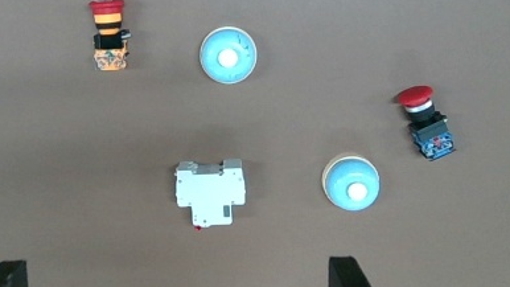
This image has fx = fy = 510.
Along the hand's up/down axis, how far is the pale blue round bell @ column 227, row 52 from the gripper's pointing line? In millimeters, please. Up 46 millimeters
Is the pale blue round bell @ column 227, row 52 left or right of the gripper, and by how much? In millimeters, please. Right 31 millimeters
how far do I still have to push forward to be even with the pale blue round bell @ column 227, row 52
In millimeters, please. 386 millimeters
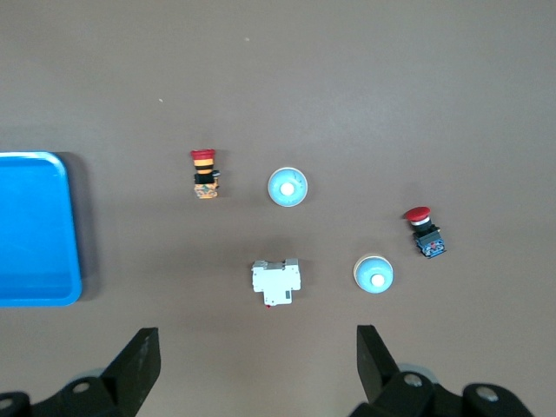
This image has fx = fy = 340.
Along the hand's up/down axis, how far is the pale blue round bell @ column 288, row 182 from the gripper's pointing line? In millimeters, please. Up 61 millimeters
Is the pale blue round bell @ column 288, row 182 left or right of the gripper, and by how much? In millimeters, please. Right 28 millimeters
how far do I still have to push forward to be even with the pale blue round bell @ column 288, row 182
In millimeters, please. 358 millimeters
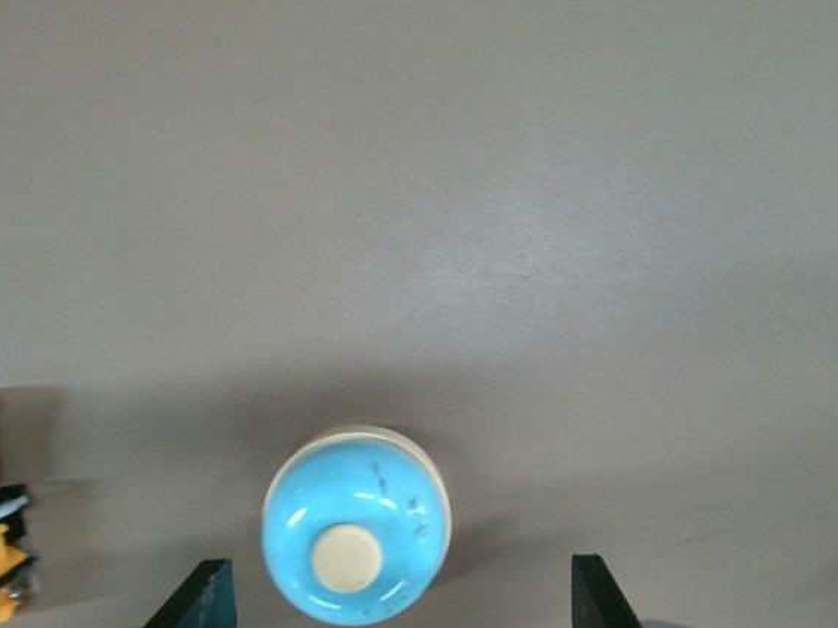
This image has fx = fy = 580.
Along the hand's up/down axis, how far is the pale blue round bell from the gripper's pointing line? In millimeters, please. Up 14 millimeters
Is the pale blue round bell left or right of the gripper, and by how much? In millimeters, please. Left 14 millimeters
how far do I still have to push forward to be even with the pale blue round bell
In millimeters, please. 7 millimeters
